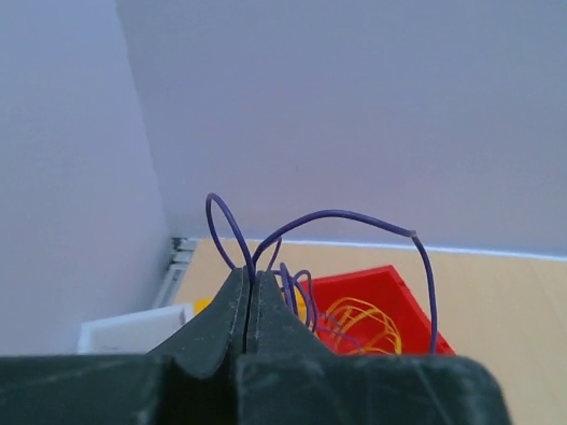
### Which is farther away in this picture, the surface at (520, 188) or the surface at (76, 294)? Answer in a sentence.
The more distant is the surface at (520, 188).

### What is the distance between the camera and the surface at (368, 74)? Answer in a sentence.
The camera is 51.9 cm from the surface at (368, 74).

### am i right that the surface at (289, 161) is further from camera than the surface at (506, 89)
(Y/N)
Y

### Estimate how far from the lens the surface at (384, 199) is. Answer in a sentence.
Its depth is about 62.3 cm.

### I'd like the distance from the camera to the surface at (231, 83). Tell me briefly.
Estimated at 54.4 cm.

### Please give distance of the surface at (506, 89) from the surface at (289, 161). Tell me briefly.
Somewhere around 28.2 cm.

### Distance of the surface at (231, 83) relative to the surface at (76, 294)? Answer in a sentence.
I get 31.4 cm.

